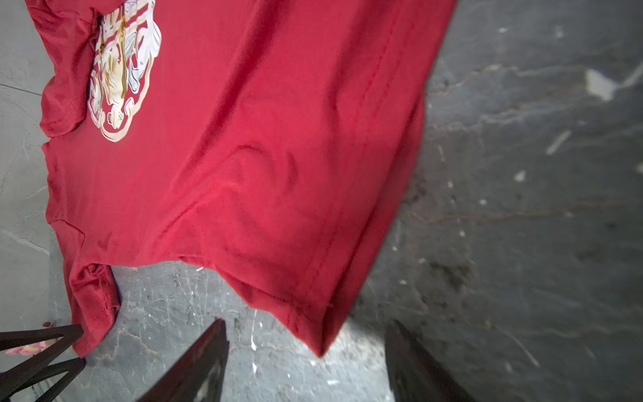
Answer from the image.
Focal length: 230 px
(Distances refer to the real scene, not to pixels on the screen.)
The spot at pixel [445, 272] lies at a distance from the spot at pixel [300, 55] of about 11.1cm.
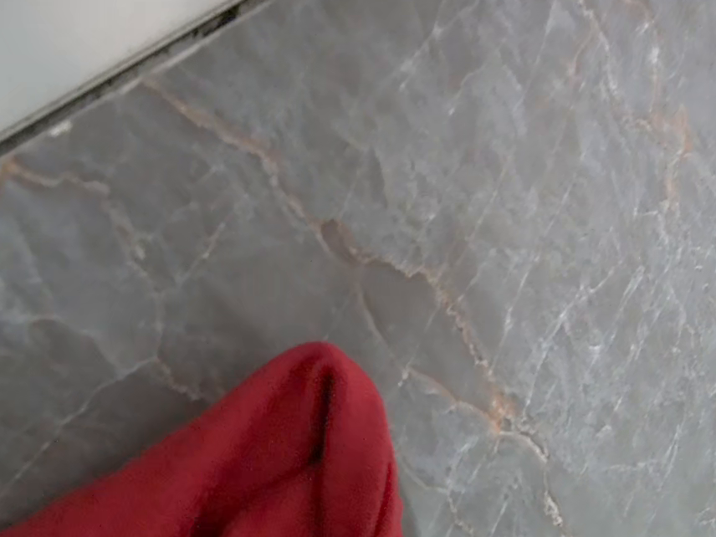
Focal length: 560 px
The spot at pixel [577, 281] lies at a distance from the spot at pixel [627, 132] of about 4.1cm.
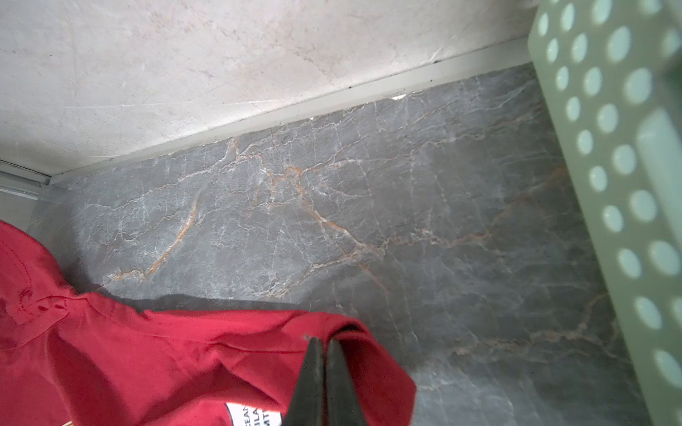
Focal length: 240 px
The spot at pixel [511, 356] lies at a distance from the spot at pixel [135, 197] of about 32.2cm.
